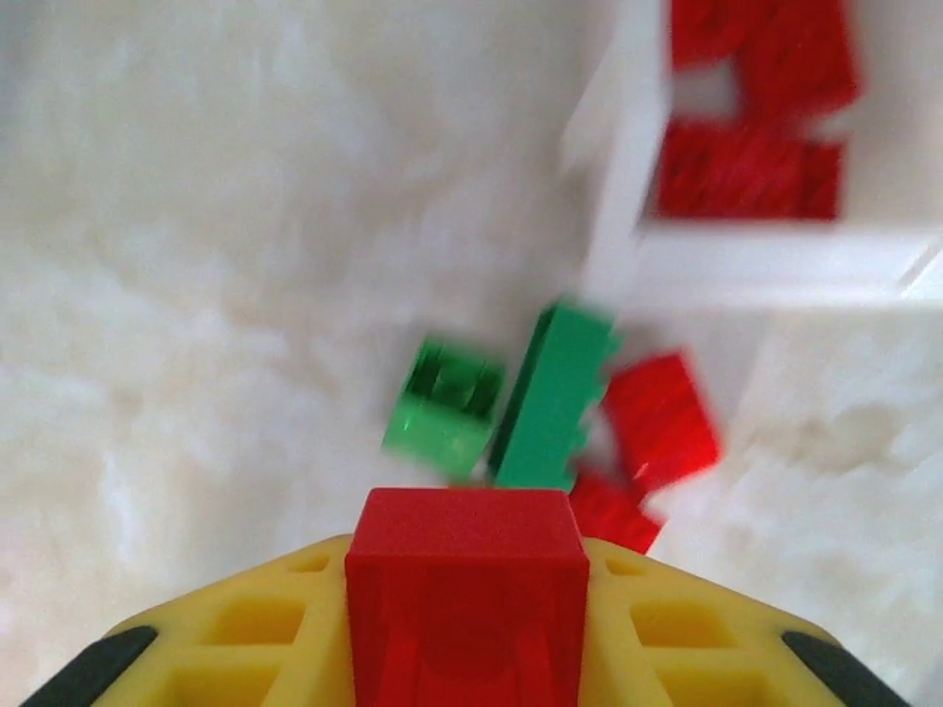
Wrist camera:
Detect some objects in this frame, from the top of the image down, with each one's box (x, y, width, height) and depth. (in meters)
- white box: [563, 0, 380, 312]; 0.175 m
- green toy brick: [489, 300, 131, 192]; 0.181 m
- green toy brick: [383, 337, 122, 145]; 0.180 m

